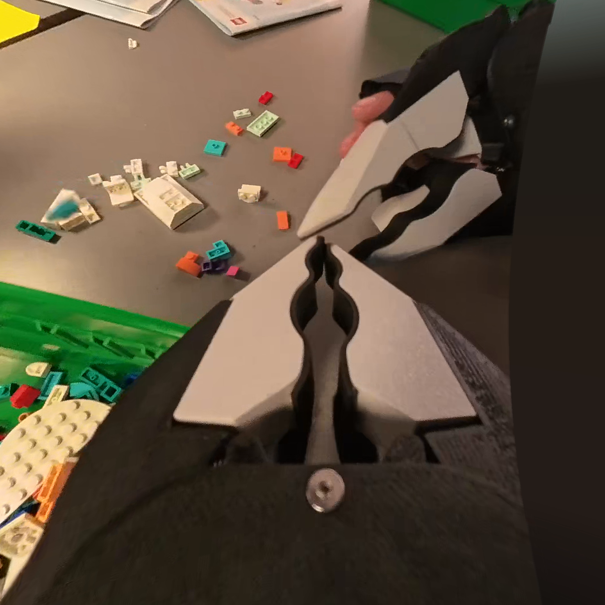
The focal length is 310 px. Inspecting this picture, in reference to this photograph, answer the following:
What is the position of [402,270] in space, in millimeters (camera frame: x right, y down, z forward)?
(82, -28, 248)

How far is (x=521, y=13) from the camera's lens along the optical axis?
0.424 feet

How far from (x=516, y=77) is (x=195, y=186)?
0.788 ft

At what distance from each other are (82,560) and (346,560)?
3.7cm

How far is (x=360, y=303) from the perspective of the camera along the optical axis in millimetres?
96

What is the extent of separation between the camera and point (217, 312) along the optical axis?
0.313 ft

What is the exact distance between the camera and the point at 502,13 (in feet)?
0.388

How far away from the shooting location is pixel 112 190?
0.858 feet

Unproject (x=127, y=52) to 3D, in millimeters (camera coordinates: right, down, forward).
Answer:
(-191, -277, 340)

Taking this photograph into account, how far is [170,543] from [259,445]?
0.061ft

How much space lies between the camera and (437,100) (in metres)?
0.129

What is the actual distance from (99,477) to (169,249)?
21.4 centimetres

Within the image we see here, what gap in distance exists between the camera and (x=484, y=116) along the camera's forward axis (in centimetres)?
14.2

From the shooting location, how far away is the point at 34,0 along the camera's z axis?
37.0cm

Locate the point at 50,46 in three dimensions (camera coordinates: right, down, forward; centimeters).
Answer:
(-26.8, -27.6, 33.7)

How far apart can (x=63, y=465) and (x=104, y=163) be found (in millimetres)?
234

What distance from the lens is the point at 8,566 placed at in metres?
0.179

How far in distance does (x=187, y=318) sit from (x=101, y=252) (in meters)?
0.087
